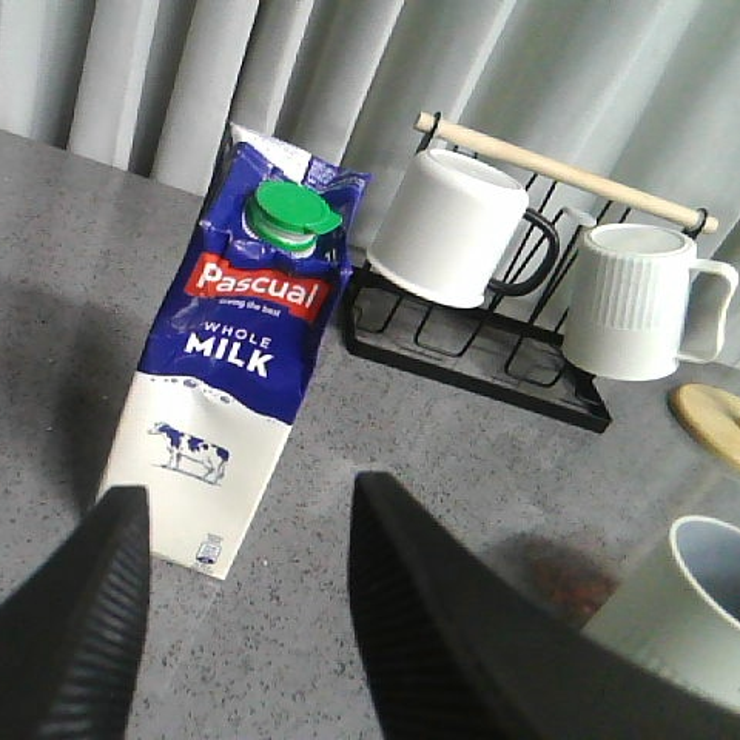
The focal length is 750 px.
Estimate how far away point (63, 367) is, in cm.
47.1
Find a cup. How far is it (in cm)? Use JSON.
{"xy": [454, 215], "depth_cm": 52.1}
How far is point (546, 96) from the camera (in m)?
0.712
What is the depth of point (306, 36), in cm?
68.8
